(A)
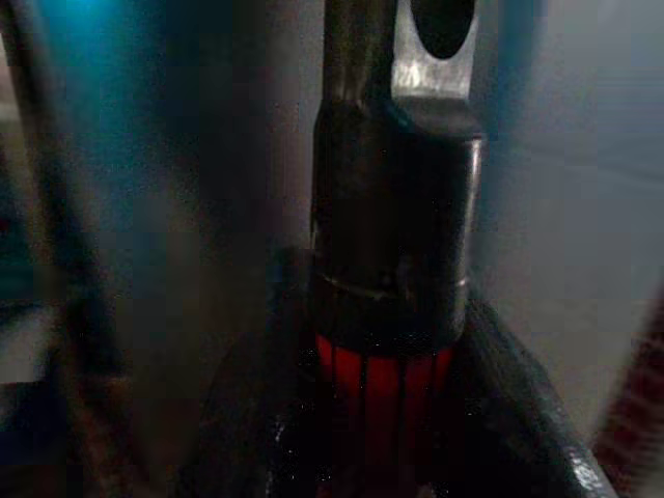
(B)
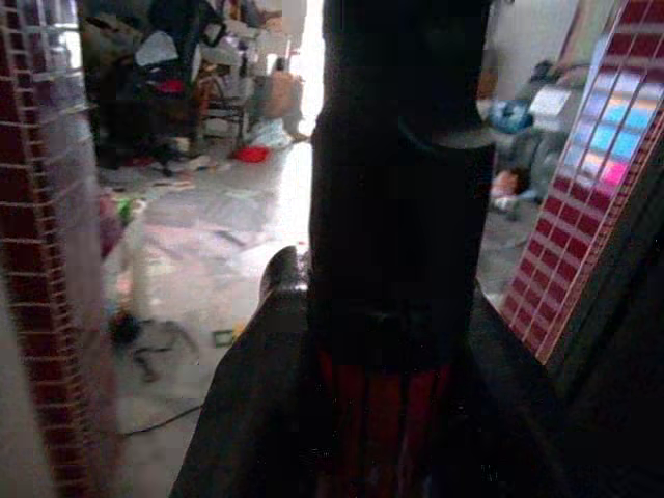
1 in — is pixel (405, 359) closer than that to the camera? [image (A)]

no

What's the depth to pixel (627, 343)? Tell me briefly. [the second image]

Close to 33 in.

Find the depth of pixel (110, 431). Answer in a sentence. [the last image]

It's about 34 in away.

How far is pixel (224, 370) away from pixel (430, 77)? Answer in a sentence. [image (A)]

I get 2 in.

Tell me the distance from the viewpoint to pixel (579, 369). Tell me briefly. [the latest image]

35 in.

